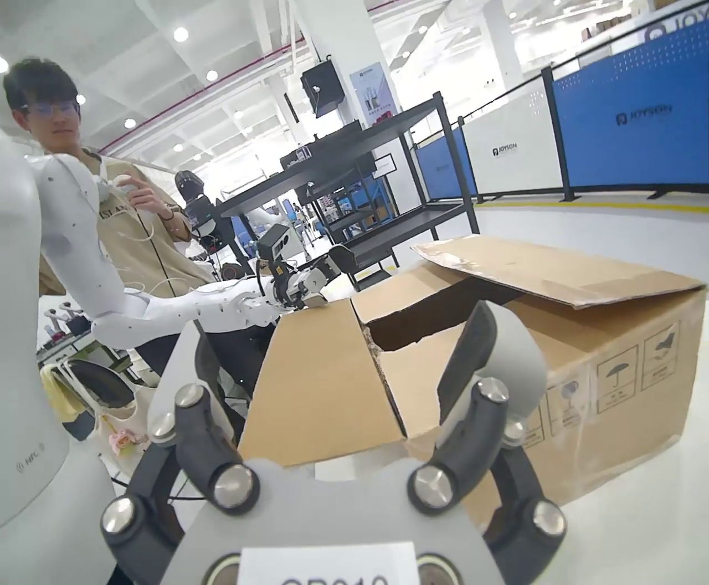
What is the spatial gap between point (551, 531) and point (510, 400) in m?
0.03

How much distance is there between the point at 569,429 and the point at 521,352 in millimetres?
179

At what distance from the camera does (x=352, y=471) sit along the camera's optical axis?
0.35 metres

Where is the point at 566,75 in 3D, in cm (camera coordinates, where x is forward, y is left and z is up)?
(190.2, -182.7, 181.4)

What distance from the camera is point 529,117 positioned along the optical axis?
236.4 cm

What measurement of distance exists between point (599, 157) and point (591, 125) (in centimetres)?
26.5

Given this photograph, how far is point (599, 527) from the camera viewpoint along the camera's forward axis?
19.8 centimetres

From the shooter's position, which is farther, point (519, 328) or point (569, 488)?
point (569, 488)

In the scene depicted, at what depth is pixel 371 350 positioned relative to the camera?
28.2cm

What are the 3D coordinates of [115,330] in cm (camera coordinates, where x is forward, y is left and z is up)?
(55.0, 46.8, -6.6)

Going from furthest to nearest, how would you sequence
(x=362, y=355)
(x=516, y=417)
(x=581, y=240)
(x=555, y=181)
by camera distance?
(x=555, y=181)
(x=581, y=240)
(x=362, y=355)
(x=516, y=417)

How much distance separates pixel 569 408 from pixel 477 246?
0.22m

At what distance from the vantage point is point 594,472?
0.687 feet

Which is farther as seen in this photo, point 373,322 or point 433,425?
point 373,322

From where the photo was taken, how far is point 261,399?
0.863ft

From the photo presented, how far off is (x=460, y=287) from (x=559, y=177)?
3.04m

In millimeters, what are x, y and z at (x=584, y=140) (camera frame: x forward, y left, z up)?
(2047, -2062, 1336)

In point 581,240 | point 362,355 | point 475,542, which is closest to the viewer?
point 475,542

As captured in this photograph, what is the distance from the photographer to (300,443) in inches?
7.97

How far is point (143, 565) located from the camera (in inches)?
2.28

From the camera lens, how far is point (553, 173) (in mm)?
2422

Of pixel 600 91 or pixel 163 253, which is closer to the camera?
pixel 163 253
